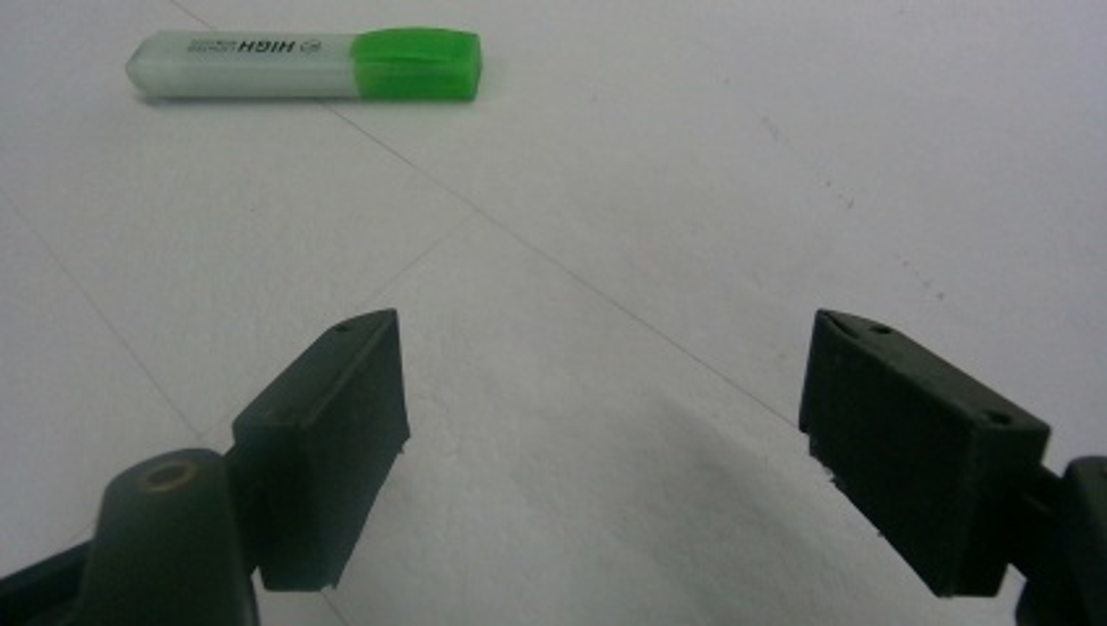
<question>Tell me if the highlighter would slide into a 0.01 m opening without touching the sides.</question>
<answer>no</answer>
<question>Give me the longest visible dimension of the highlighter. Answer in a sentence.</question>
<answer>My estimate is 0.120 m.</answer>
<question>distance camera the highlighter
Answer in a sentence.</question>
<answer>The depth is 0.188 m.</answer>
